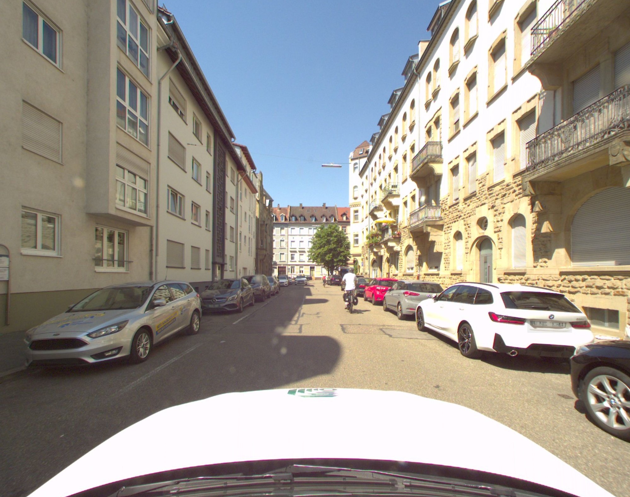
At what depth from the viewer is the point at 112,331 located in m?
4.95

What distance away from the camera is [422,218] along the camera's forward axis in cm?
1832

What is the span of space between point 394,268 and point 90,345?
25.2 m

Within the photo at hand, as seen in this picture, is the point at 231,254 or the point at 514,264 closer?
the point at 514,264

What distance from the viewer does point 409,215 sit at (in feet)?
77.9

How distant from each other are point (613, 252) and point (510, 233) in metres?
3.99

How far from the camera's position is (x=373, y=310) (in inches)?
532

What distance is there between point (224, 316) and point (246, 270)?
25577 mm

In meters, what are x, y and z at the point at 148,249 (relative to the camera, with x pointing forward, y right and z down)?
(13.73, -7.57, 0.08)

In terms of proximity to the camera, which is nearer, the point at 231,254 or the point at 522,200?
the point at 522,200

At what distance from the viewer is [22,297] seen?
777 centimetres

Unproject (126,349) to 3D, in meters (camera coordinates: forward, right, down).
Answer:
(4.92, -3.17, 1.68)

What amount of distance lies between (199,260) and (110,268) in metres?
9.03

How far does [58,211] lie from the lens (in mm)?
9009

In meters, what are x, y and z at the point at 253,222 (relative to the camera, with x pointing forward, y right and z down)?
(40.71, -8.29, -3.27)

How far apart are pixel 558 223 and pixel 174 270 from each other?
16537mm

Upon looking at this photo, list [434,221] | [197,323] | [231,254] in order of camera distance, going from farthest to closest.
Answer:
[231,254] → [434,221] → [197,323]

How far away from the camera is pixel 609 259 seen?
8.22 metres

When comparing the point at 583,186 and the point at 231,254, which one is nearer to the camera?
the point at 583,186

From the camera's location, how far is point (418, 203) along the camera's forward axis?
72.0 ft

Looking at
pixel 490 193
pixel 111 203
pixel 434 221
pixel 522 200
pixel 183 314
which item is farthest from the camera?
pixel 434 221

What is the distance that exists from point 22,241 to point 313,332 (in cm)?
805

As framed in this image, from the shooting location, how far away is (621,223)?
26.2 feet
